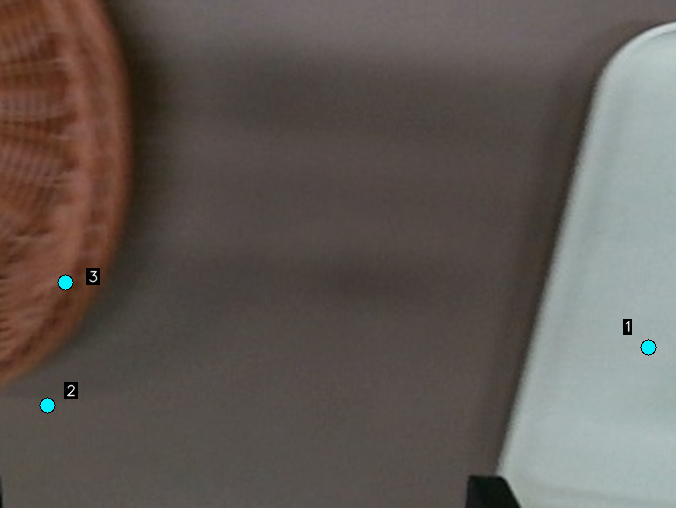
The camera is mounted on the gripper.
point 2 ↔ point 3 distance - 12.5 centimeters
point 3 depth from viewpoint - 33.3 centimeters
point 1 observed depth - 39.8 centimeters
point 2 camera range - 42.5 centimeters
